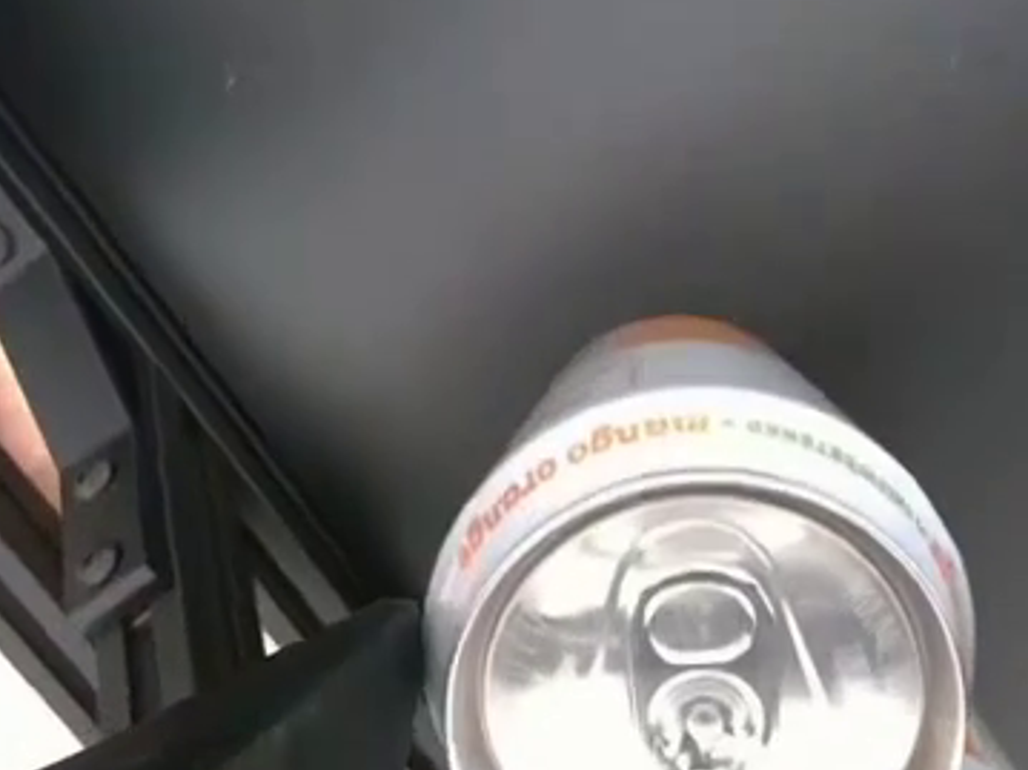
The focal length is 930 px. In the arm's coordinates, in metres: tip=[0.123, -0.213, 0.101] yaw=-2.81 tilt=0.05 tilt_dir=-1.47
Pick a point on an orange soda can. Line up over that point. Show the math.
Orange soda can: at (700, 705)
Going straight down, the gripper lands at: (734, 640)
Gap right in the image: about -0.005 m
Gap up in the image: about -0.002 m
Image right, in the arm's axes = (cos(yaw), sin(yaw)) = (cos(-2.81), sin(-2.81)) = (-0.946, -0.326)
Image up, in the arm's axes = (-sin(yaw), cos(yaw)) = (0.326, -0.946)
Move = gap right * image right + gap up * image up = -0.005 * (-0.946, -0.326) + (-0.002) * (0.326, -0.946) = (0.004, 0.004) m
New position = tip + move = (0.123, -0.213) + (0.004, 0.004) = (0.127, -0.209) m
Distance to move = sqrt(0.004^2 + 0.004^2) = 0.006 m
Lined up before moving (within 0.02 m)? 0.006 < 0.02, so yes
